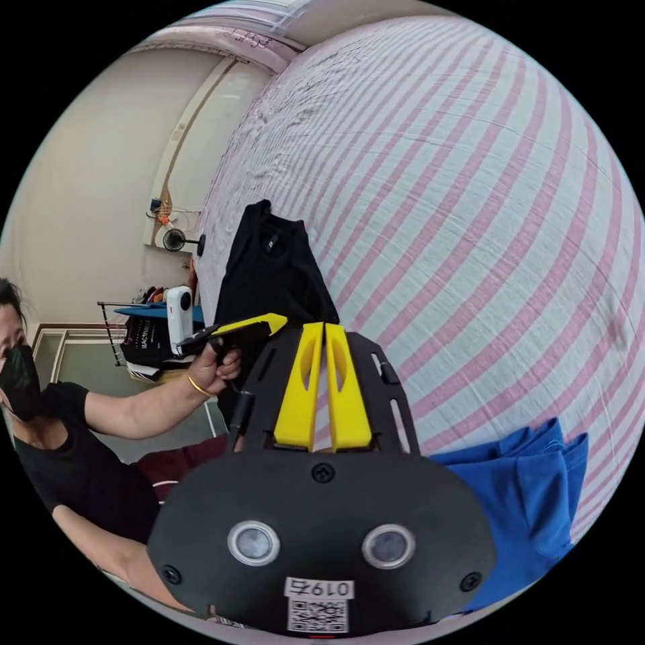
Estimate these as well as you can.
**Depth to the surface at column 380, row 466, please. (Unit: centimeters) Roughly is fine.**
5 cm.

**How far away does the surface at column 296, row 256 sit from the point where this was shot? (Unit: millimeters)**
322 mm.

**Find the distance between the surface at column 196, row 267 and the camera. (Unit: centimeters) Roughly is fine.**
154 cm.

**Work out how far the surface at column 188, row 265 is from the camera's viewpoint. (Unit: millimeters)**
2016 mm.

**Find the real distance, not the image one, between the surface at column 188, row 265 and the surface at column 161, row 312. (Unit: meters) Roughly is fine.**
1.20 m.

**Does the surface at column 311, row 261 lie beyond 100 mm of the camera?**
Yep.

